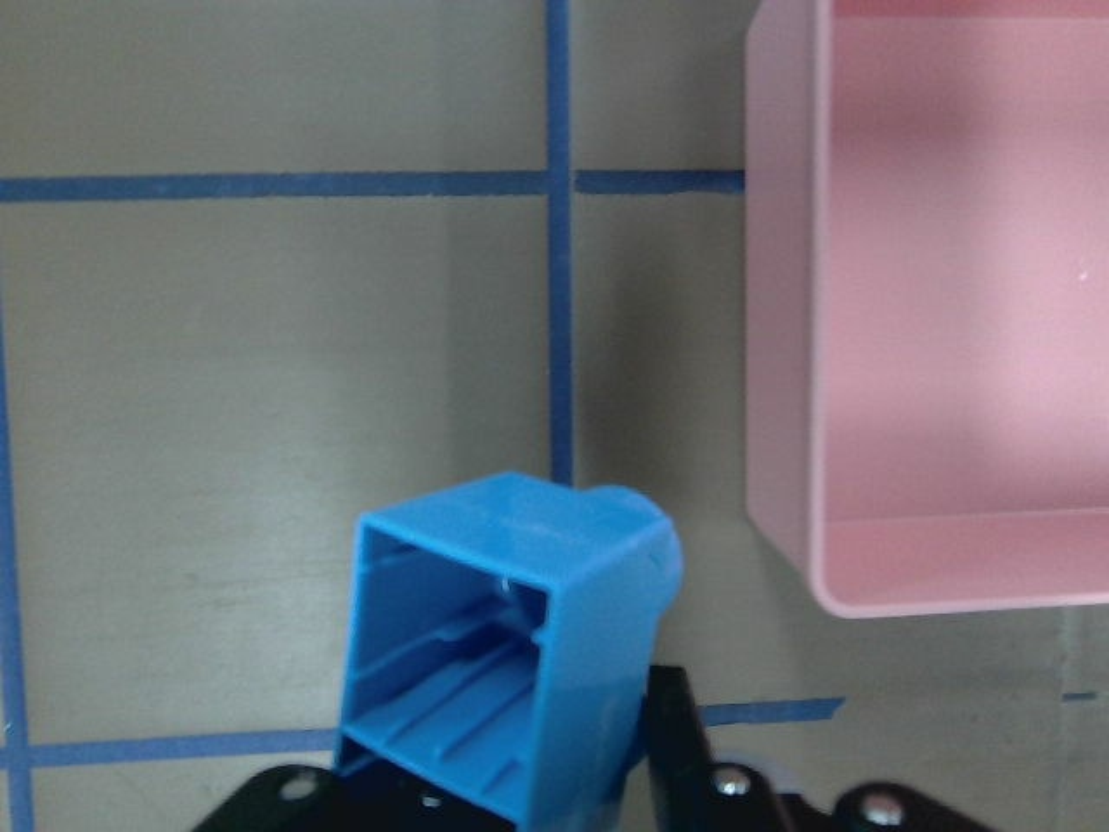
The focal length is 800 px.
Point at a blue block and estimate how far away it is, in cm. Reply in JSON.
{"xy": [482, 720], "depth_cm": 13.1}
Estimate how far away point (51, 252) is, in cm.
33.7
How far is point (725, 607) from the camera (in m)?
0.367
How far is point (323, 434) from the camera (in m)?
0.350
